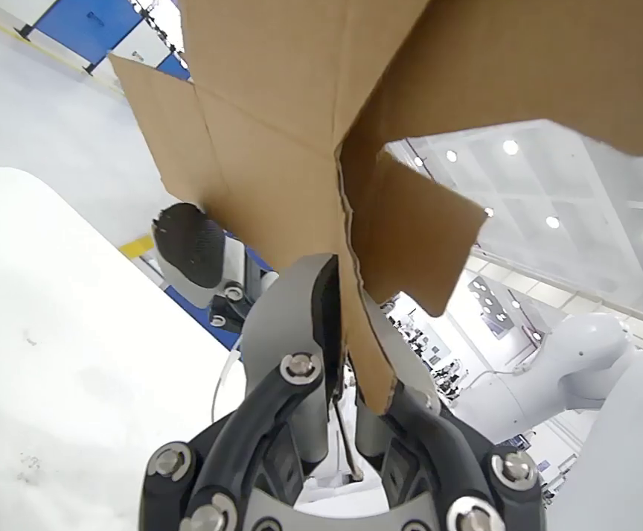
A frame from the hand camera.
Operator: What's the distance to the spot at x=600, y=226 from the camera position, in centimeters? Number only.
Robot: 483.8
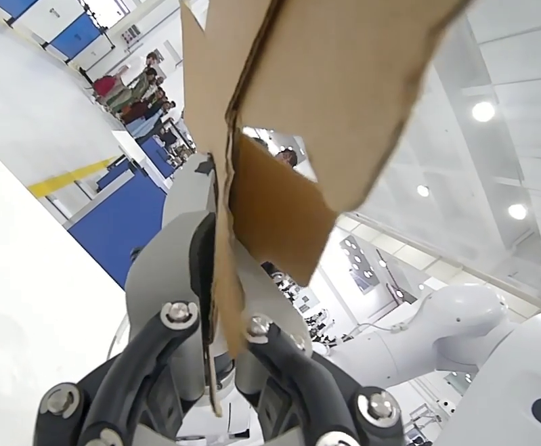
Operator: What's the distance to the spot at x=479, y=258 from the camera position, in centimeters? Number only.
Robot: 581.7
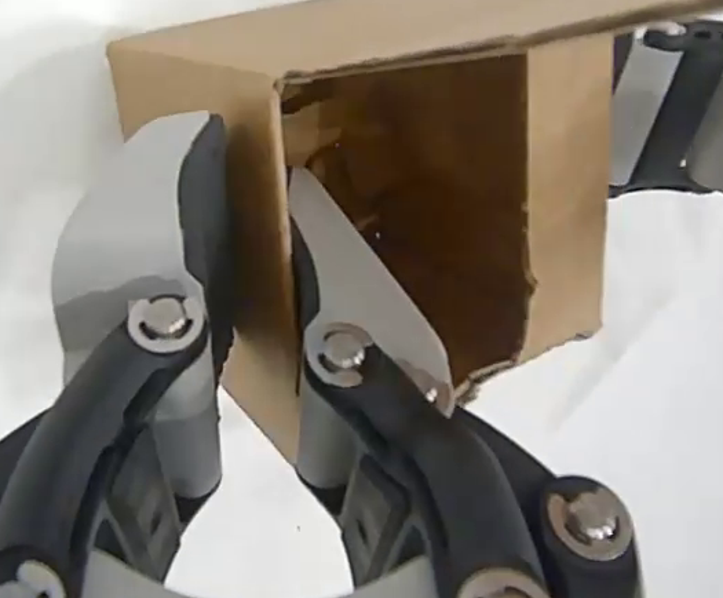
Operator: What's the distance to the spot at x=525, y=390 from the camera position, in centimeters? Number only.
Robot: 34.0
